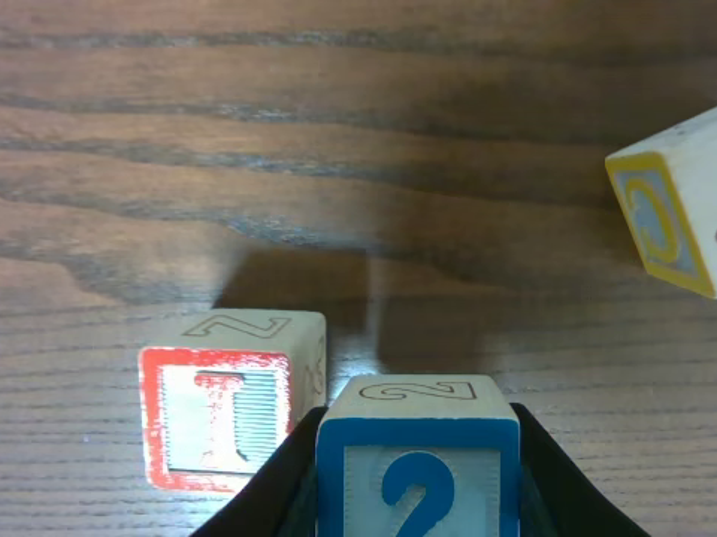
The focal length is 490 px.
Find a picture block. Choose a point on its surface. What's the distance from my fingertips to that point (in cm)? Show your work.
Where the fingertips would meet: at (408, 444), depth ≈ 9.5 cm
Picture block: at (232, 370), depth ≈ 9.1 cm
Ahead = object depth - fingertip depth = 9.1 - 9.5 = -0.4 cm
Right of the fingertips ≈ -3.3 cm
Down from the fingertips ≈ -1.5 cm
Total distance = √(ahead² + right² + down²) = √((-0.4)² + (-3.3)² + (-1.5)²) = 3.6 cm
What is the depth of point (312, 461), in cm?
7.6
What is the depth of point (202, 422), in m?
0.093
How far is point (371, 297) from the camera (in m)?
0.119
